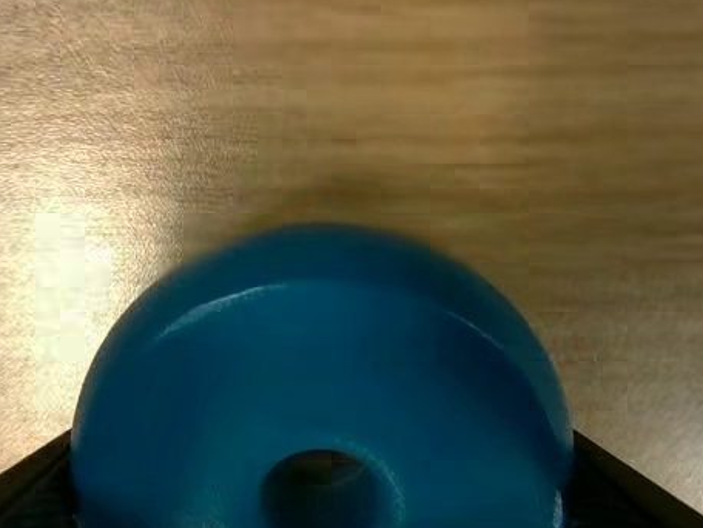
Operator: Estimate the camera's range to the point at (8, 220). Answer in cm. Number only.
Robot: 9.2
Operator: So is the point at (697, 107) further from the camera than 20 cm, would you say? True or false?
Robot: false
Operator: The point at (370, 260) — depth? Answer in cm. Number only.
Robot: 7.2
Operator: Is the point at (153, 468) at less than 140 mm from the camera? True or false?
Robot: true
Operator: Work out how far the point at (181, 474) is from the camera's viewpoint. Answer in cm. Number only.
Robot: 7.5
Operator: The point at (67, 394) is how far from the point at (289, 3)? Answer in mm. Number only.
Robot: 74
